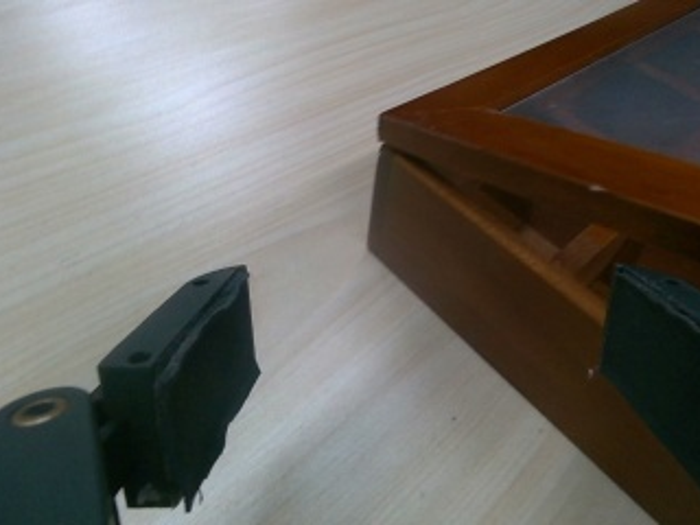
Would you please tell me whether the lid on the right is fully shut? No, the lid is slightly open.
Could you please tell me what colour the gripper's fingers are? Black or very dark
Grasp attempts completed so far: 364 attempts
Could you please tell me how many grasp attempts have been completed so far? So far, 364 grasp attempts have been completed.
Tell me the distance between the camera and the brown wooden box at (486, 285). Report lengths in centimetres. 14.4
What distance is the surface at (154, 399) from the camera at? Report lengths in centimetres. 6.5
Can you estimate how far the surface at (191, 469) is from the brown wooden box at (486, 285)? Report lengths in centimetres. 10.0
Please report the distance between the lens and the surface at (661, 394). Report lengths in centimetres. 7.4
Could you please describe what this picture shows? A gripper with two dark fingers is positioned over a pale wood-grain surface, next to a brown wooden box with a clear panel in its lid.
